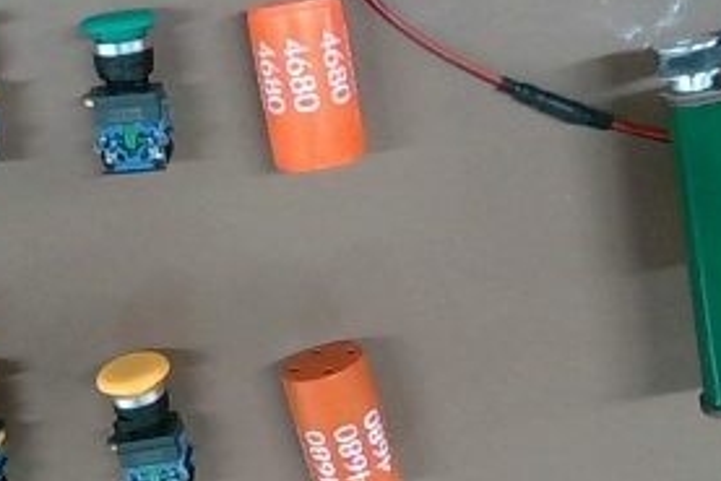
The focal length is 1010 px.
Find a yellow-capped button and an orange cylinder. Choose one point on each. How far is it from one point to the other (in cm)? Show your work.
Yellow-capped button: pixel (128, 375), depth: about 52.9 cm
Orange cylinder: pixel (337, 412), depth: about 51.1 cm
Difference across the image: about 10.9 cm
Depth difference = 52.9 - 51.1 = 1.8 cm
Straight-line distance = sqrt(difference across the image^2 + depth difference^2) = sqrt(10.9^2 + 1.8^2) = 11.0 cm
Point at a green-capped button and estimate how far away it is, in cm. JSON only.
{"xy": [115, 24], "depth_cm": 48.0}
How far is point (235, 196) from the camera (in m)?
0.53
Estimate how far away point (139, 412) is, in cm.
52.8
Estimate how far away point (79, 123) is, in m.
0.53
